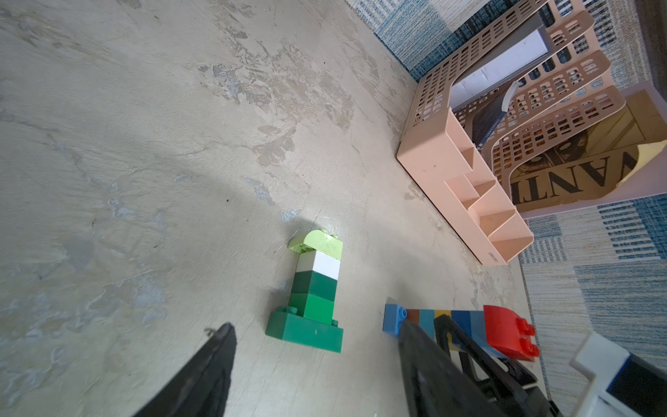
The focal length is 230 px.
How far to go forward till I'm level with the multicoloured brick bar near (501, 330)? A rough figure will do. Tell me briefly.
Estimated 7cm.
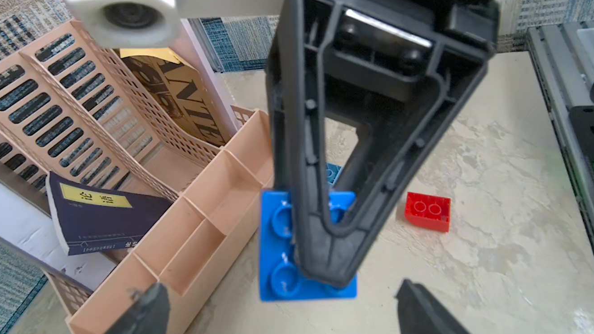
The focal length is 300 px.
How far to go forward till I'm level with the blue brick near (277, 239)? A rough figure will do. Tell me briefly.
Estimated 1cm.
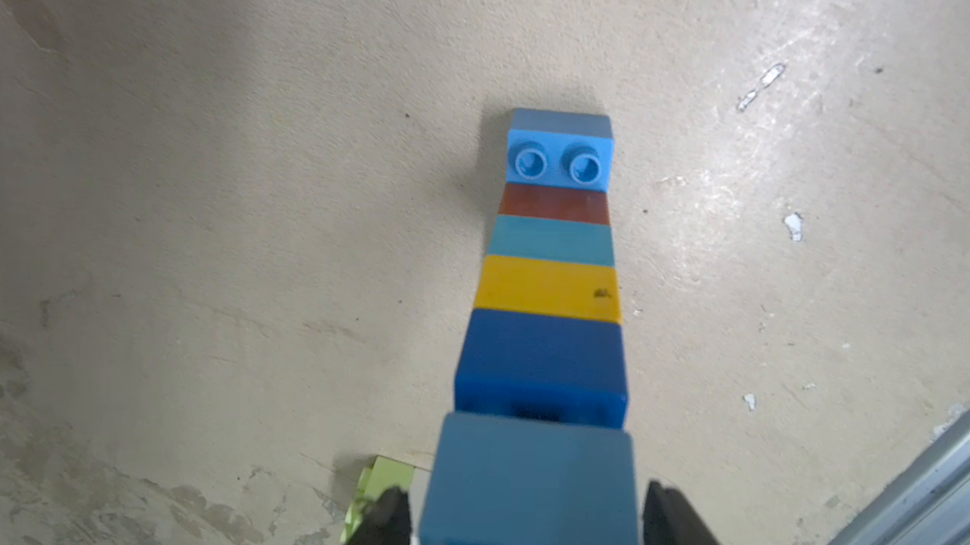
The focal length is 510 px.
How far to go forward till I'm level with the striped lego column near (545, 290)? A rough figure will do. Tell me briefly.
Estimated 3cm.
